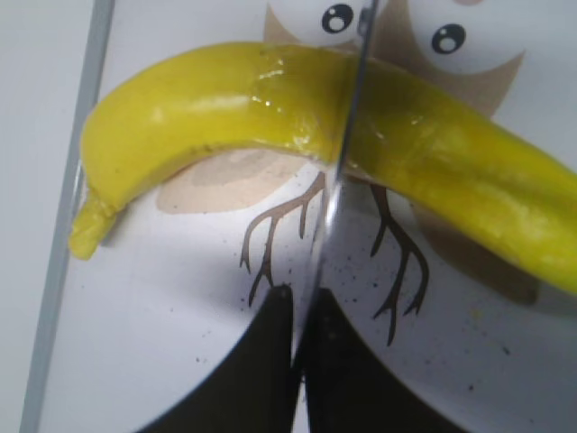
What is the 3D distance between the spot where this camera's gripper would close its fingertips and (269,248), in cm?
4.1

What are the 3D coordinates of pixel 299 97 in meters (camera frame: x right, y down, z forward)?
(0.002, -0.027, 0.116)

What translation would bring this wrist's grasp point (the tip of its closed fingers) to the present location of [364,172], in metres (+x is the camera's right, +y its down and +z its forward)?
(0.018, -0.041, 0.002)

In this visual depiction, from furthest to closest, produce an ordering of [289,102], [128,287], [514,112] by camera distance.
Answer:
[128,287] > [514,112] > [289,102]

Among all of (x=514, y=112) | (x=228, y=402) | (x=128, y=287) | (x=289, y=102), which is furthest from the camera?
(x=128, y=287)

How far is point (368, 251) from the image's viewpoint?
0.151m

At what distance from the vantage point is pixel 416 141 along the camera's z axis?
0.117m

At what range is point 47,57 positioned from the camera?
6.36 inches

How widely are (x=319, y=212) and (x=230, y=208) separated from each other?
32mm

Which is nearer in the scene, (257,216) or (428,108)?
(428,108)

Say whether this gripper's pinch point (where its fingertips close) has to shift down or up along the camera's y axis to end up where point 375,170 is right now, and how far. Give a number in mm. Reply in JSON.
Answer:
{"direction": "up", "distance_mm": 41}

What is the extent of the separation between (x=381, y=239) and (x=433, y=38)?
6.7cm

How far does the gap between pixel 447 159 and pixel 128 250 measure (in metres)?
0.115

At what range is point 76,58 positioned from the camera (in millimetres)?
160

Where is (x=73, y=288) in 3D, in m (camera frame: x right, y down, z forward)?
(-0.082, 0.032, 0.168)

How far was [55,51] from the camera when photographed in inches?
6.33

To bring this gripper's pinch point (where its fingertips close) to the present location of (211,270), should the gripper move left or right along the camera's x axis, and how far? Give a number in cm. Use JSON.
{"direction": "left", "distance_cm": 3.1}

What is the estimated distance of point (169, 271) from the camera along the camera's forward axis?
0.533 feet

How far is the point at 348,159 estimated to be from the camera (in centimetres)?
12.0

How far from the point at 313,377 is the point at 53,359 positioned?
0.127 meters

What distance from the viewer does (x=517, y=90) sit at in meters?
0.140

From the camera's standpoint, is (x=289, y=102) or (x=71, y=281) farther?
(x=71, y=281)

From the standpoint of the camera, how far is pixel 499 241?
0.121 meters

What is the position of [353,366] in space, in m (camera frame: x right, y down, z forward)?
(0.011, 0.029, 0.080)

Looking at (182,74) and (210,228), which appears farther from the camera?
(210,228)

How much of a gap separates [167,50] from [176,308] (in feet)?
0.304

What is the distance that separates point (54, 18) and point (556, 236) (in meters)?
0.176
